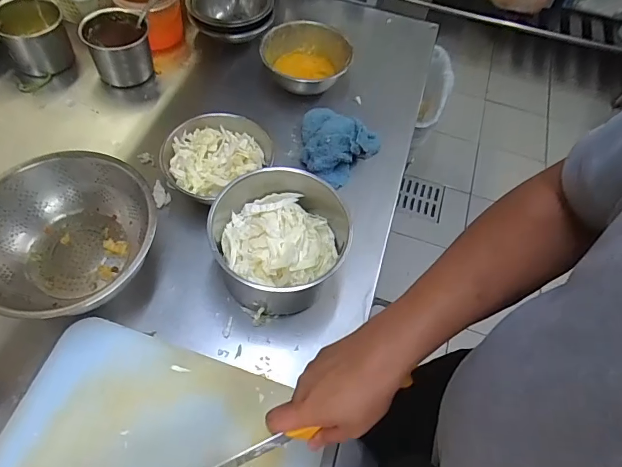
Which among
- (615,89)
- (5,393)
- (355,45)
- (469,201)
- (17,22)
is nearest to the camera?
(5,393)

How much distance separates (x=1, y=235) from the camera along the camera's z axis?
0.51 meters

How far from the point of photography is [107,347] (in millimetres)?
480

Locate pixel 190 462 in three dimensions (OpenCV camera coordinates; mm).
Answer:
(-135, 255, 442)

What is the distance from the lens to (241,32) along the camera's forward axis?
0.80m

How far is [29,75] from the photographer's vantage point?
762 mm

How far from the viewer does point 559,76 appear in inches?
81.49

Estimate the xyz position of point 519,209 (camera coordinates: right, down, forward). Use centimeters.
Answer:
(19.1, -2.2, 39.5)

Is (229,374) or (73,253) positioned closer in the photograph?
(229,374)

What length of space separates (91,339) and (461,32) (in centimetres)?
241.5

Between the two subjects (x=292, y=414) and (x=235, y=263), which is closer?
(x=292, y=414)

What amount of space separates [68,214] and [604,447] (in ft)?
2.05

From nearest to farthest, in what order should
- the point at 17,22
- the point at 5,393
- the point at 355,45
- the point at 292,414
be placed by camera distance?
the point at 292,414 < the point at 5,393 < the point at 17,22 < the point at 355,45

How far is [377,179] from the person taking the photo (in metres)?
0.72

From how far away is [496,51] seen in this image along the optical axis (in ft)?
6.80

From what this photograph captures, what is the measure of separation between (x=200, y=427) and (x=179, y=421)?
2.4 cm

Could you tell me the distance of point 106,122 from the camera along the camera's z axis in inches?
28.46

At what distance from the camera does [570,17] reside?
1.95 metres

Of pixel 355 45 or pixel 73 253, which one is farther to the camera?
pixel 355 45

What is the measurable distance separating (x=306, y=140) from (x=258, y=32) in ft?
0.89

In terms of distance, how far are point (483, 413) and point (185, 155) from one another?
19.98 inches

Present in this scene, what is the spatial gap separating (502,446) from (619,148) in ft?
0.76

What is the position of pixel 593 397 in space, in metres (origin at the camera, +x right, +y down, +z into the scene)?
(0.148, 0.087, 0.229)
